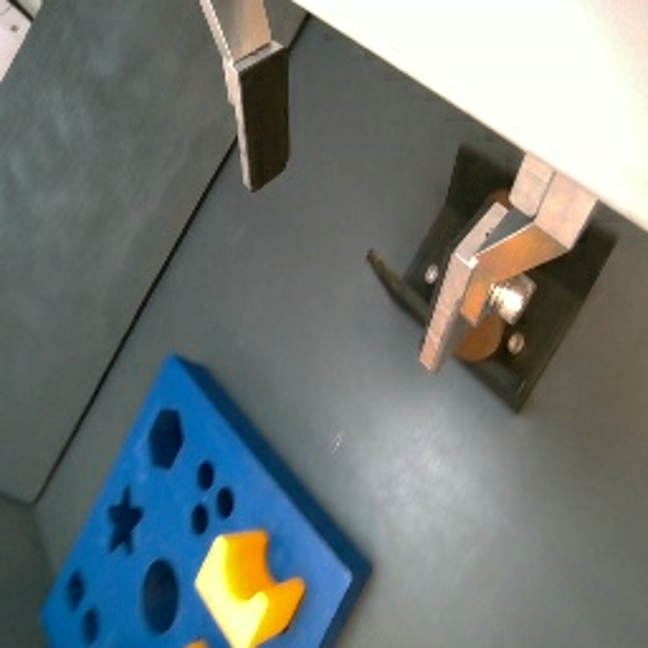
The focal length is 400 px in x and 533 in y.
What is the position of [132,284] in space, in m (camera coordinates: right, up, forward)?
(-0.218, 0.038, 0.469)

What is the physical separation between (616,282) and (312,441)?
0.250 metres

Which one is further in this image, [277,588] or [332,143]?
[332,143]

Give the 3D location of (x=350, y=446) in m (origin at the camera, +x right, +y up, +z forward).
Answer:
(0.029, -0.076, 0.337)

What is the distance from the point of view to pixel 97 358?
1.557 ft

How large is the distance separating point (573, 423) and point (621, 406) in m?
0.030

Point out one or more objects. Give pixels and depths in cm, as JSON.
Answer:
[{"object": "board", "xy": [178, 507], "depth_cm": 33.7}]

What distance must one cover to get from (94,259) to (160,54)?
187 millimetres

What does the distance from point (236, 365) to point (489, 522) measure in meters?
0.251

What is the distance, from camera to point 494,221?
104 millimetres

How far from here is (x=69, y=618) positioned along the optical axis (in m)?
0.363

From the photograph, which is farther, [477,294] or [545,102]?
[477,294]

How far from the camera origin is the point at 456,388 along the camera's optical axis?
31.0 centimetres

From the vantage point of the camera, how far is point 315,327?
1.233 feet

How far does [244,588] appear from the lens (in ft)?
0.846

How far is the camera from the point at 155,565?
34.2cm

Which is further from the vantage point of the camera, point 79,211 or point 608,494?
point 79,211

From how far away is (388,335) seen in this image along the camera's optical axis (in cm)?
34.3
